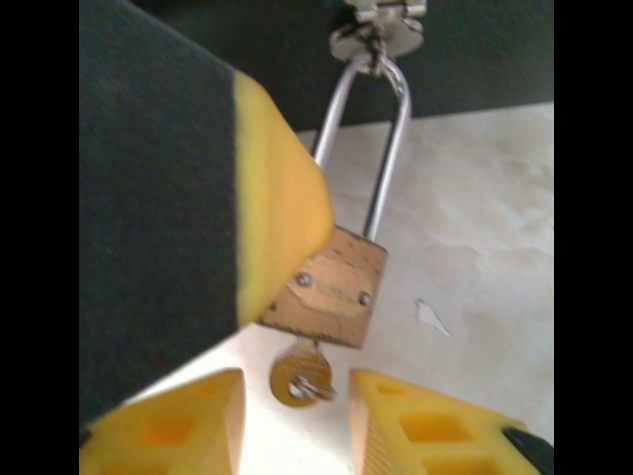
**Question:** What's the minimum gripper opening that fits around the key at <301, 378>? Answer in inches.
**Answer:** 0.6 inches

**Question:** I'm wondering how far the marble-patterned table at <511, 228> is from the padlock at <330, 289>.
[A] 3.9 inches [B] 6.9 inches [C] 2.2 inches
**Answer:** [A]

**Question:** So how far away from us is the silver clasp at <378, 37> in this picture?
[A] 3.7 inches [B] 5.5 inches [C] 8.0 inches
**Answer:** [A]

